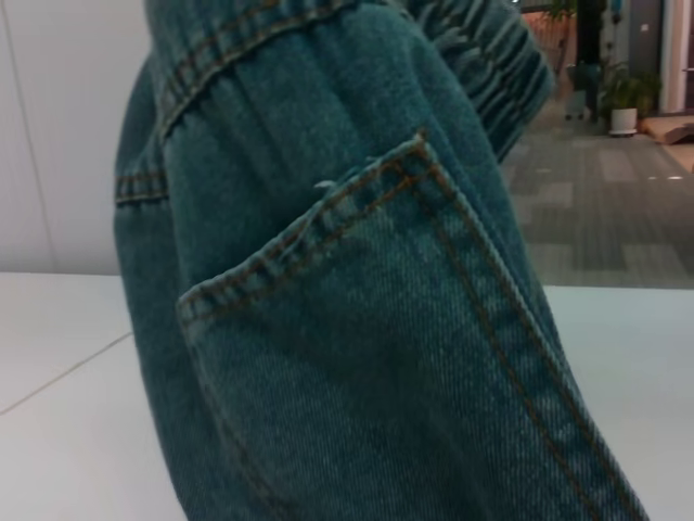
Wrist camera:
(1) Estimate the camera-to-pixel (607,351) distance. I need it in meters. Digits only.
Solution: 0.452
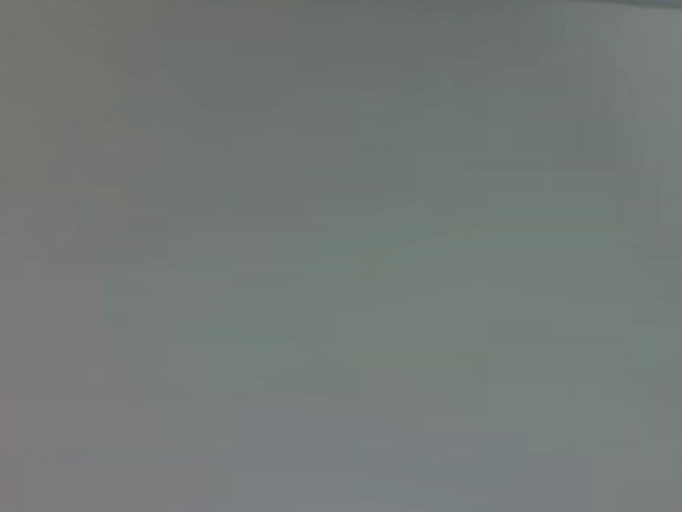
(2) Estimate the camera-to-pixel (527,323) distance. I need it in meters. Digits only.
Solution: 0.473
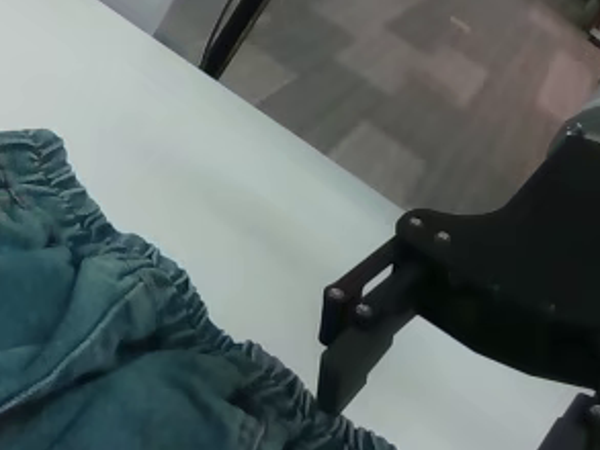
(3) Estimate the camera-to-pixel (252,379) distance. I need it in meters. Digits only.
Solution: 0.520
